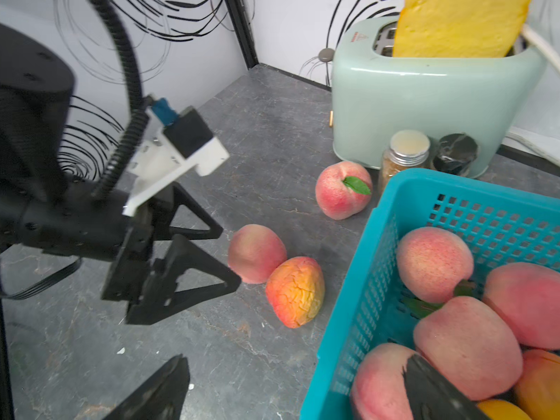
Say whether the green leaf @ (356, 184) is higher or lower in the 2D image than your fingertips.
The green leaf @ (356, 184) is higher in the 2D image.
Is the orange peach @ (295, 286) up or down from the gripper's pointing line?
For pointing at the orange peach @ (295, 286), the required vertical shift in the tool frame is down.
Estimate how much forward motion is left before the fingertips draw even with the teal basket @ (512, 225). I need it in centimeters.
14.0 cm in the pointing direction.
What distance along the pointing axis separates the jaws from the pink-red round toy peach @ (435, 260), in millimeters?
122 mm along the approach axis.
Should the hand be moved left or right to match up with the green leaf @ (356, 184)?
For the green leaf @ (356, 184), it's right.
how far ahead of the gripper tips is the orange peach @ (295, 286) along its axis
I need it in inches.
It's 5.1 in.
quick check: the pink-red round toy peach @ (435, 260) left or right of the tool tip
It's right for the pink-red round toy peach @ (435, 260).
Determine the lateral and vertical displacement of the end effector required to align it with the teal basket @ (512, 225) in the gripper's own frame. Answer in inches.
To center the teal basket @ (512, 225) on the tool axis, the gripper moves 8.3 in right and 1.1 in down.
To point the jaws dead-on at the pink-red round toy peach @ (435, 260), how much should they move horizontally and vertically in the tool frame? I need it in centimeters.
The in-plane displacement from the gripper axis to the pink-red round toy peach @ (435, 260) amounts to 13.4 cm right and 5.6 cm down.
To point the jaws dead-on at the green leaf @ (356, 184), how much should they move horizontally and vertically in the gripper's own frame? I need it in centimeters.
The in-plane displacement from the gripper axis to the green leaf @ (356, 184) amounts to 7.5 cm right and 2.2 cm down.
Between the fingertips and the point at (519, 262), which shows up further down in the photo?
The fingertips are further down in the photo.
